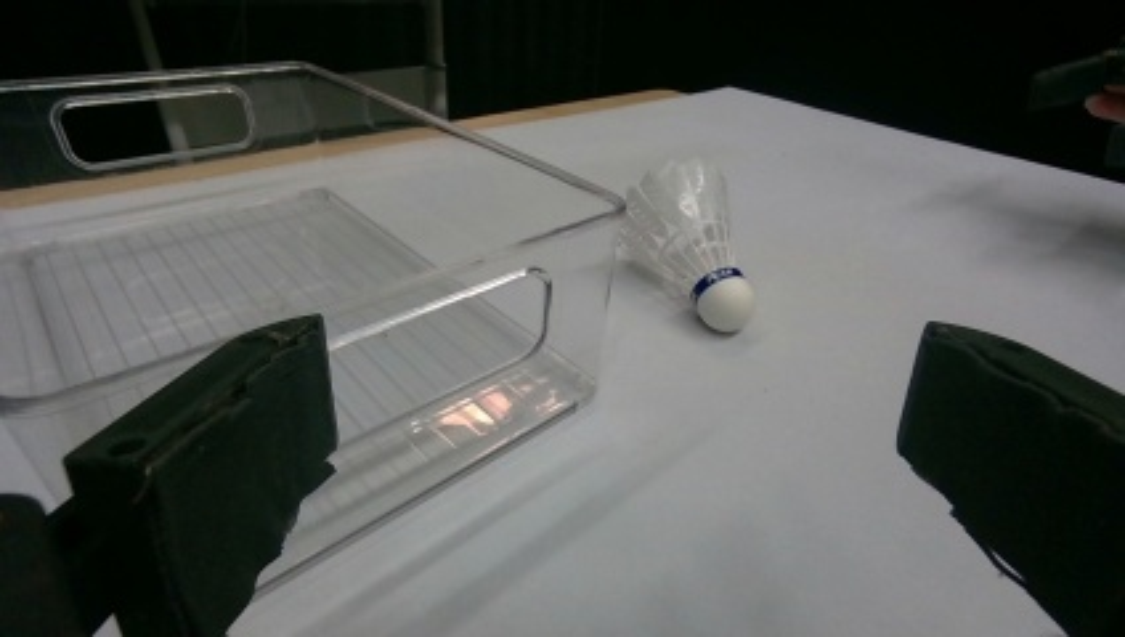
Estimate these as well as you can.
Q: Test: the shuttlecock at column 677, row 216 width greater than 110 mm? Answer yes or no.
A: no
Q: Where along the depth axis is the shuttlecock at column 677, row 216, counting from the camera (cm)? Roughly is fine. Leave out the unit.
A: 27
